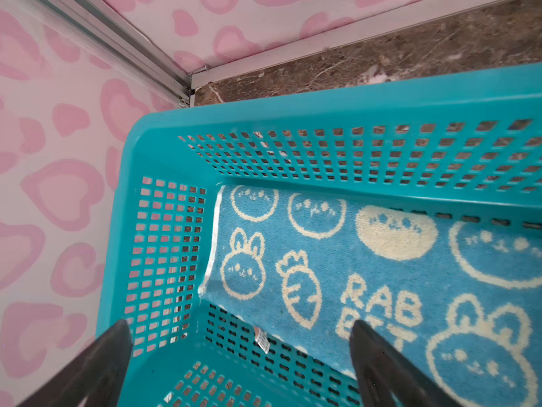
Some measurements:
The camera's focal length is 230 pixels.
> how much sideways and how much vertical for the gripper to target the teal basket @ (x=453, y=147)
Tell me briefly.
0.119 metres right and 0.057 metres up, then it's aligned.
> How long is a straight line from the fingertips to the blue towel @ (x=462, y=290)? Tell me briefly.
My estimate: 0.164 metres.
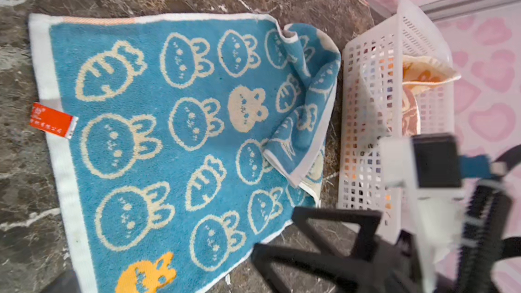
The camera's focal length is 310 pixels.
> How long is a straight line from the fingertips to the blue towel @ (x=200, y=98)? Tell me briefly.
My estimate: 0.242 metres.
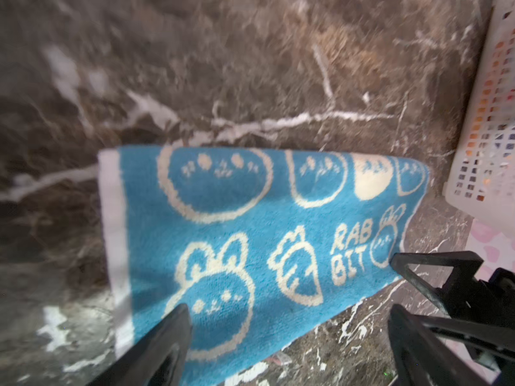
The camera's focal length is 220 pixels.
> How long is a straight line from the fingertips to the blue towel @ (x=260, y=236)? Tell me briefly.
My estimate: 0.045 metres.
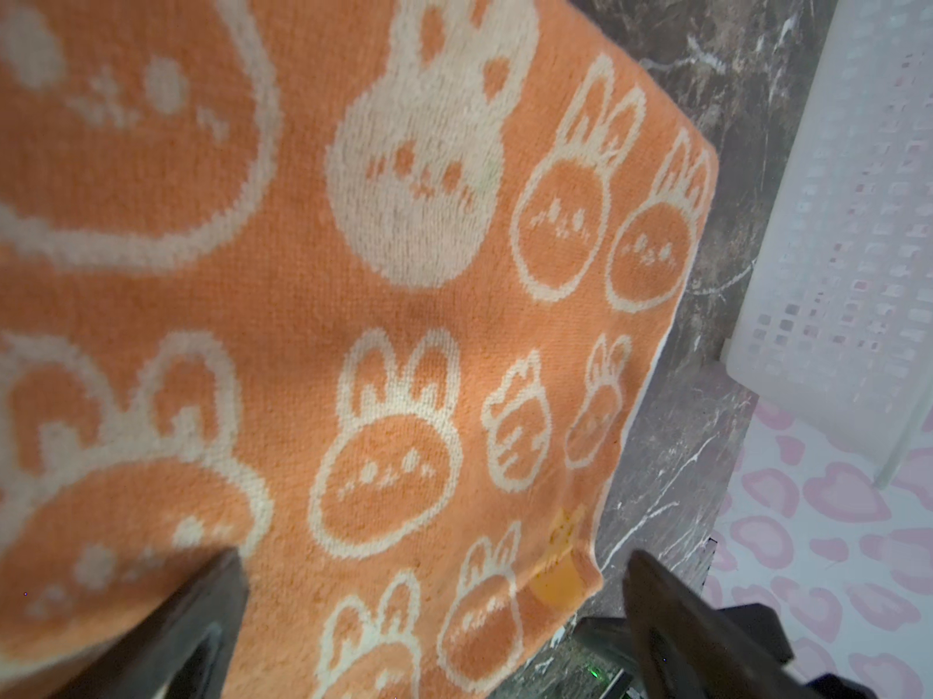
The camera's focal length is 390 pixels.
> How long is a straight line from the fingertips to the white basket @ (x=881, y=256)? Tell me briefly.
My estimate: 0.319 metres.
